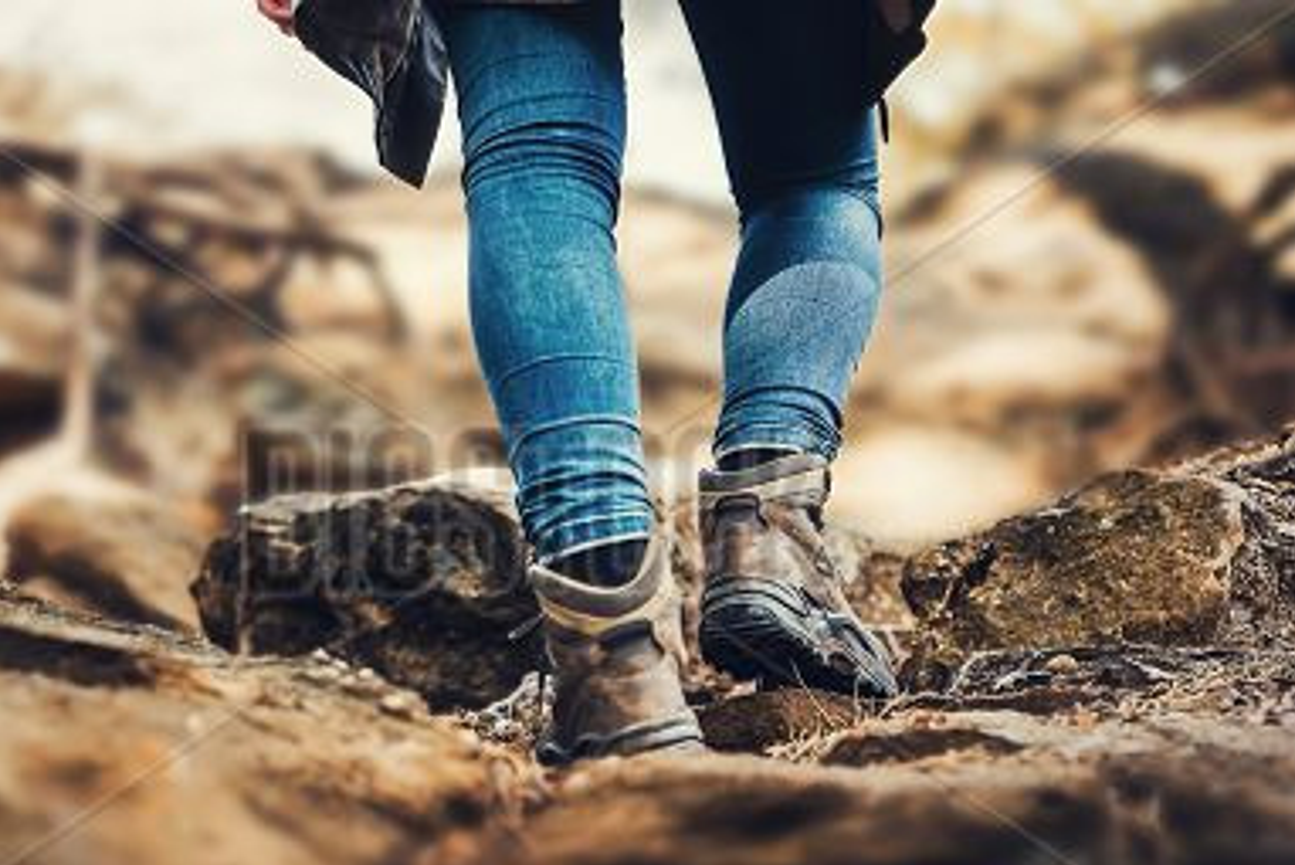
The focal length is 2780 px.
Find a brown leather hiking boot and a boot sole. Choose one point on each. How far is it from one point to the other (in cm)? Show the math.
Brown leather hiking boot: at (781, 585), depth ≈ 187.0 cm
Boot sole: at (788, 642), depth ≈ 186.5 cm
Gap across the image ≈ 3.9 cm
Depth gap = 187.0 - 186.5 = 0.5 cm
Distance = sqrt(gap across the image^2 + depth gap^2) = sqrt(3.9^2 + 0.5^2) = 3.9 cm
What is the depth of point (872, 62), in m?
1.917
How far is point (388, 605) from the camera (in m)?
2.431
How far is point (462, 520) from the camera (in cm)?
242.6
